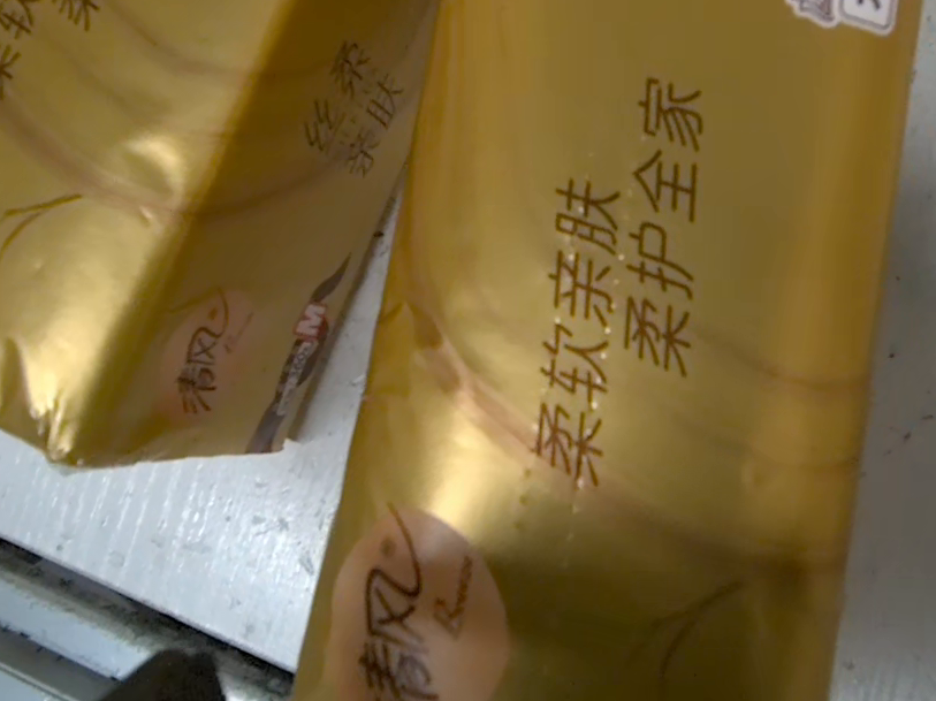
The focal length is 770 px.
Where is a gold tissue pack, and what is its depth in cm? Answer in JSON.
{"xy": [575, 618], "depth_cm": 11.1}
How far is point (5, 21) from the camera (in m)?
0.149
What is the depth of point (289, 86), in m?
0.152
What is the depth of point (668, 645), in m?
0.109
